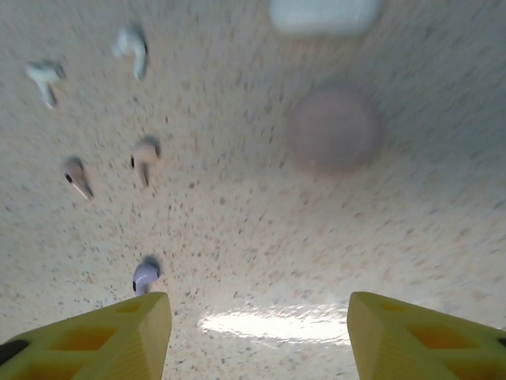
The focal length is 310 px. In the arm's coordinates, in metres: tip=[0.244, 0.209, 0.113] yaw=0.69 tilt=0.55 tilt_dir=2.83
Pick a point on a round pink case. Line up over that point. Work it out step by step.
Round pink case: at (335, 131)
Going straight down, the gripper lands at: (308, 249)
Gap right in the image ~ 0.017 m
Gap up in the image ~ 0.069 m
Image right, in the arm's axes = (cos(yaw), sin(yaw)) = (cos(0.69), sin(0.69)) = (0.771, 0.637)
Image up, in the arm's axes = (-sin(yaw), cos(yaw)) = (-0.637, 0.771)
Move = gap right * image right + gap up * image up = 0.017 * (0.771, 0.637) + 0.069 * (-0.637, 0.771) = (-0.031, 0.064) m
New position = tip + move = (0.244, 0.209) + (-0.031, 0.064) = (0.213, 0.273) m
Distance to move = sqrt((-0.031)**2 + 0.064**2) = 0.071 m
Lined up before the move (within 0.02 m)? 0.071 >= 0.02, so no
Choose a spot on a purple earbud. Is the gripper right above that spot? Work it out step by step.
Purple earbud: at (145, 275)
Going straight down, the gripper lands at: (308, 249)
Gap right in the image ~ -0.112 m
Gap up in the image ~ -0.023 m
Image right, in the arm's axes = (cos(yaw), sin(yaw)) = (cos(0.69), sin(0.69)) = (0.771, 0.637)
Image up, in the arm's axes = (-sin(yaw), cos(yaw)) = (-0.637, 0.771)
Move = gap right * image right + gap up * image up = -0.112 * (0.771, 0.637) + (-0.023) * (-0.637, 0.771) = (-0.072, -0.089) m
New position = tip + move = (0.244, 0.209) + (-0.072, -0.089) = (0.172, 0.120) m
Distance to move = sqrt((-0.072)**2 + (-0.089)**2) = 0.114 m
Lined up (within 0.02 m)? 0.114 >= 0.02, so no
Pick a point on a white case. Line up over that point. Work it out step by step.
White case: at (324, 14)
Going straight down, the gripper lands at: (308, 249)
Gap right in the image ~ 0.013 m
Gap up in the image ~ 0.126 m
Image right, in the arm's axes = (cos(yaw), sin(yaw)) = (cos(0.69), sin(0.69)) = (0.771, 0.637)
Image up, in the arm's axes = (-sin(yaw), cos(yaw)) = (-0.637, 0.771)
Move = gap right * image right + gap up * image up = 0.013 * (0.771, 0.637) + 0.126 * (-0.637, 0.771) = (-0.070, 0.105) m
New position = tip + move = (0.244, 0.209) + (-0.070, 0.105) = (0.174, 0.314) m
Distance to move = sqrt((-0.070)**2 + 0.105**2) = 0.126 m
Lined up before the move (within 0.02 m)? 0.126 >= 0.02, so no
